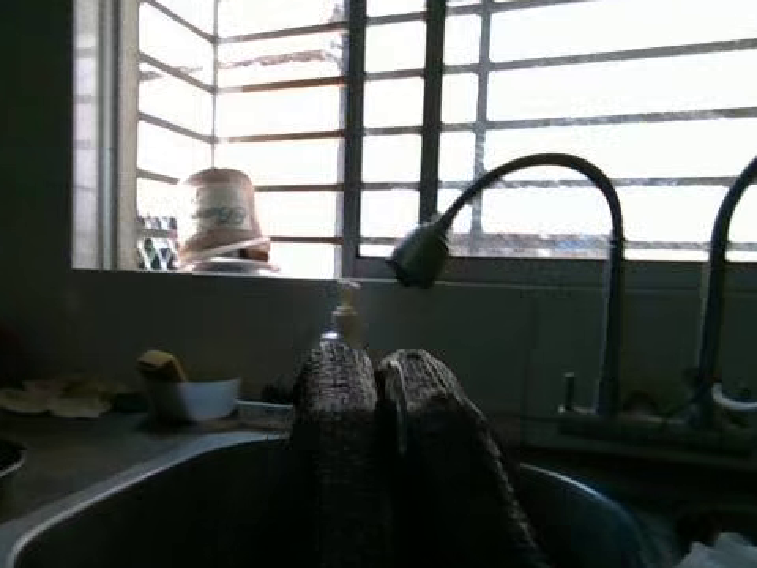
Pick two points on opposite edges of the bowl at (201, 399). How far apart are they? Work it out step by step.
Physical size ≈ 10.8 cm
Endpoints: (150, 398), (235, 400)
Size in pixels = √((235 − 150)² + (400 − 398)²) = 85 px
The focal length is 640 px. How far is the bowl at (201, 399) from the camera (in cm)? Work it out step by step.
Distance = focal length × physical size ÷ size in pixels = 640 × 10.8 ÷ 85 = 81.3 cm
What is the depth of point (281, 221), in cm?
127.4
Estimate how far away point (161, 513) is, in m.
0.620
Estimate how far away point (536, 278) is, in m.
0.801
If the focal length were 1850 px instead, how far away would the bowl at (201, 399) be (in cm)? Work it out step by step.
Distance = focal length × physical size ÷ size in pixels = 1850 × 10.8 ÷ 85 = 235.1 cm
